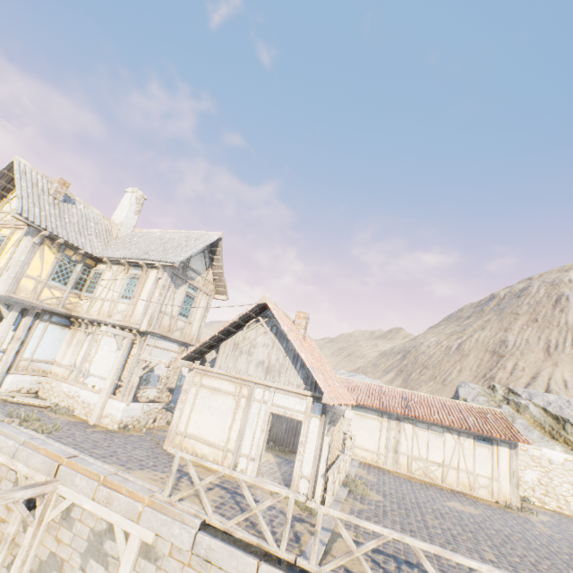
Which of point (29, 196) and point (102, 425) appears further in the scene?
point (29, 196)

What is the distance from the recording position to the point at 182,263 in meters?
14.3

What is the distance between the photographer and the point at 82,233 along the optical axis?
46.9 ft

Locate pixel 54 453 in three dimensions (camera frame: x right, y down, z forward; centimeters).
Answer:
(-624, 448, 770)

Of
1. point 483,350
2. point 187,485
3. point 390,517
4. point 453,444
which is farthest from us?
point 483,350

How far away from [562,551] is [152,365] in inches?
640

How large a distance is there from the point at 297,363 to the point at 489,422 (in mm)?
13194

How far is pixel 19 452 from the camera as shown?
7.93 metres

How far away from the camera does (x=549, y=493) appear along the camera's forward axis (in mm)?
15867

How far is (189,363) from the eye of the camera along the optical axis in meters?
11.1

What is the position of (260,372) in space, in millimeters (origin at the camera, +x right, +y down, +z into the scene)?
(-962, 3115, 10438)

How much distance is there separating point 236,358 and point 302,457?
3997 millimetres

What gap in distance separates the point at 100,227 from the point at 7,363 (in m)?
7.74

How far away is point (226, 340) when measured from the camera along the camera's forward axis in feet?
37.1

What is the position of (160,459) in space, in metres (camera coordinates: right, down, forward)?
(-4.13, 5.68, 9.40)

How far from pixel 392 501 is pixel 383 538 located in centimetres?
686

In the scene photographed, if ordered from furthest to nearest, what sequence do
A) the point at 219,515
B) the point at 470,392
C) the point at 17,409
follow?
1. the point at 470,392
2. the point at 17,409
3. the point at 219,515

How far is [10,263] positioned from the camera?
1161cm

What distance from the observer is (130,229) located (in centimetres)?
1759

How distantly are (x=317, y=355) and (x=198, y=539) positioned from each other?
8536mm

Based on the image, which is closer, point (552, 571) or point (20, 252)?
point (552, 571)

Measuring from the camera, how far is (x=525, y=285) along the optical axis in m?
76.6

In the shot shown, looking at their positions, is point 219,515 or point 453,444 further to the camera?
point 453,444
